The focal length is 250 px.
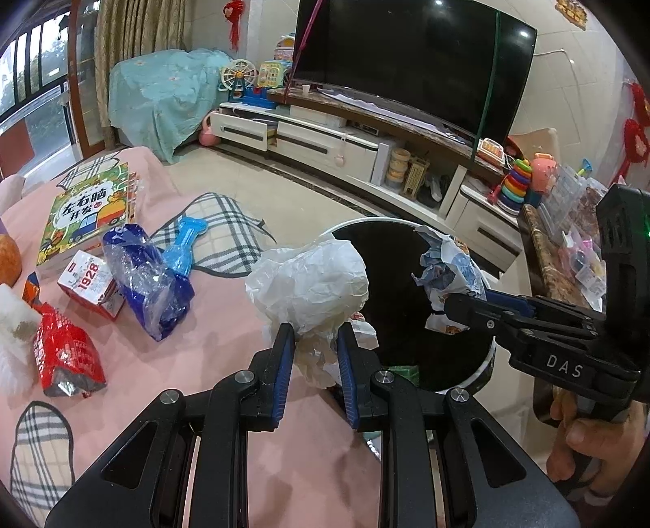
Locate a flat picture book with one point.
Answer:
(87,211)

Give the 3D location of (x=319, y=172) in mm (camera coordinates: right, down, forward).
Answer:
(37, -516, 1301)

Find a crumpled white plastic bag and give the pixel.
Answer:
(311, 284)

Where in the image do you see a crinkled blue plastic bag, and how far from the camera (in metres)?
[146,280], 0.157 metres

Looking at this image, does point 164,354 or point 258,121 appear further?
point 258,121

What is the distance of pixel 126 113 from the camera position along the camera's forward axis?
119.8cm

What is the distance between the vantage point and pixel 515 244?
812 mm

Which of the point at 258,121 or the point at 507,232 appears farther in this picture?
the point at 258,121

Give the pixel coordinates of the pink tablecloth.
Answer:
[211, 349]

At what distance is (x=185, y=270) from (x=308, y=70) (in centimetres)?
139.8

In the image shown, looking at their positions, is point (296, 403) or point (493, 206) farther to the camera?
point (493, 206)

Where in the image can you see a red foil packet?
[65, 358]

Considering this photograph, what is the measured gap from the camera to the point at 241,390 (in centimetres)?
6.9

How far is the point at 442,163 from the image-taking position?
41.96 inches

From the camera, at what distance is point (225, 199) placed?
33.0 centimetres

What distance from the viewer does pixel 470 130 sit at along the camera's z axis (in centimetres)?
85.5

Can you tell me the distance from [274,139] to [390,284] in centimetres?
125.9

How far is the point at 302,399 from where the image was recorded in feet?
0.542

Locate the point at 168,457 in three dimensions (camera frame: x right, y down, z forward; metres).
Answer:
(-0.035, 0.046, 0.040)

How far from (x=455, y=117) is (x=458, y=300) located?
116.6cm

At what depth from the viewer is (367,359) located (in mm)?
87

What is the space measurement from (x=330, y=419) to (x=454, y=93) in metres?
1.265
